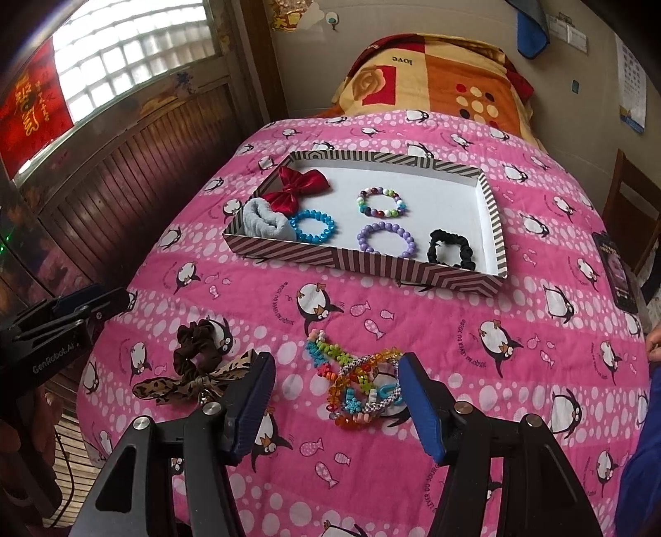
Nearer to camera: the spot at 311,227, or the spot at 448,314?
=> the spot at 448,314
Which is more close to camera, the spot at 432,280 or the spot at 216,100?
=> the spot at 432,280
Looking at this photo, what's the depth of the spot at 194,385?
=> 201 millimetres
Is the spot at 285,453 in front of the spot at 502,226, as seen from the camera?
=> yes
